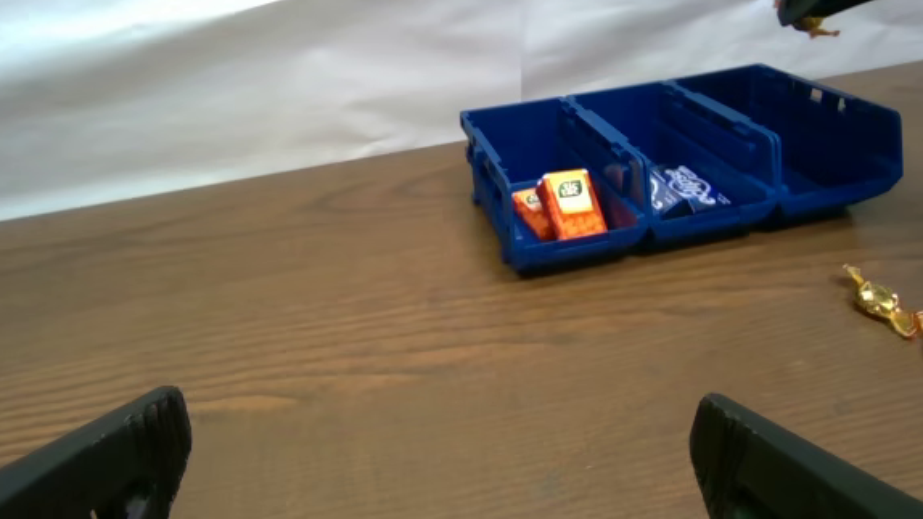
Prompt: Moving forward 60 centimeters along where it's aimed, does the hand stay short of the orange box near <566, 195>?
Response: no

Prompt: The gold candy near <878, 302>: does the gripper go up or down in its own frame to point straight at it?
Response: down

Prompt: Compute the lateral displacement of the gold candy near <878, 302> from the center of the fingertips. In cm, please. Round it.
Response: right: 26 centimeters

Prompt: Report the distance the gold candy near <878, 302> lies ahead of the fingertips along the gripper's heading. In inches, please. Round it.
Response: approximately 8 inches

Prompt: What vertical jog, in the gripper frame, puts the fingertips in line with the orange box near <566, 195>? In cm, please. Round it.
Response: down: 8 centimeters

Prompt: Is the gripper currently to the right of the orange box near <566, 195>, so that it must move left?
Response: no

